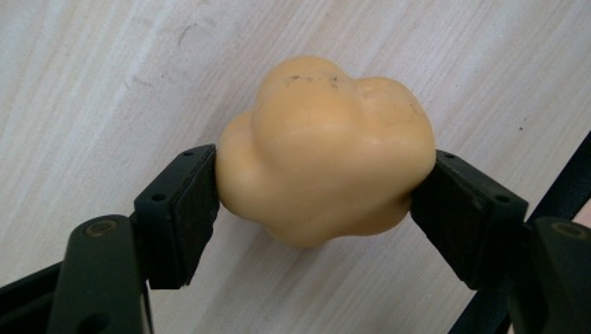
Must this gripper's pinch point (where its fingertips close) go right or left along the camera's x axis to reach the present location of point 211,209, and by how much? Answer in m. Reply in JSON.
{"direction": "left", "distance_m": 0.035}

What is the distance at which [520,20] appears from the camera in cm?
13.5

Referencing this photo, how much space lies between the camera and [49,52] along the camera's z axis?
0.124m

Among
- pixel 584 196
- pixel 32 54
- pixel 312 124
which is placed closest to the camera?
pixel 312 124

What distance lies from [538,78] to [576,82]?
0.018m

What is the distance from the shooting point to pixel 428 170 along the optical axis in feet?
0.268

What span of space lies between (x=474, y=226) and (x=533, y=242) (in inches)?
0.44

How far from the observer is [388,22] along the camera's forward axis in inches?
5.18

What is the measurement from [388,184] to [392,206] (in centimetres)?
1.3

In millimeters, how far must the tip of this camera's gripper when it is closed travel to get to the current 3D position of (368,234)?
29

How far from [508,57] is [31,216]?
0.730ft

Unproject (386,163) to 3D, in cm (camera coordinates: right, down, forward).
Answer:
(2.3, -0.1, 7.5)

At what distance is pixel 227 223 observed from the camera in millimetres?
135

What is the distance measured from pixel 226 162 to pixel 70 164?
91 millimetres

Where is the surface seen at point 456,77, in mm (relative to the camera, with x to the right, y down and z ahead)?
(72, -41, 136)

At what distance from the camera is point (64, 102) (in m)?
0.126

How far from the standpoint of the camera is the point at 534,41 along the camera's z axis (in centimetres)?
13.6

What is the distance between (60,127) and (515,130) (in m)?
0.202

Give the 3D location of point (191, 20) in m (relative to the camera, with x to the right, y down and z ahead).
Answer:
(-0.044, -0.062, 0.126)

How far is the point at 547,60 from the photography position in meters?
0.138

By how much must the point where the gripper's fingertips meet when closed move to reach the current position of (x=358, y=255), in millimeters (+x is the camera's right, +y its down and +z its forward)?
(19, 39, 29)

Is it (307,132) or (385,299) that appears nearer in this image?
(307,132)

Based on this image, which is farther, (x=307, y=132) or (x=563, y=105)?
(x=563, y=105)

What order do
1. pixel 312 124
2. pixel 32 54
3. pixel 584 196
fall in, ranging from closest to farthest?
pixel 312 124
pixel 32 54
pixel 584 196

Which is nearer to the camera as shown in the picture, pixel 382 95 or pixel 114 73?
pixel 382 95

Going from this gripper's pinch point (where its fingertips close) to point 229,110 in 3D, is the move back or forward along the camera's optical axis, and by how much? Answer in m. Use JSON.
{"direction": "forward", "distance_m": 0.019}

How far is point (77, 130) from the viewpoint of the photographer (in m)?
0.128
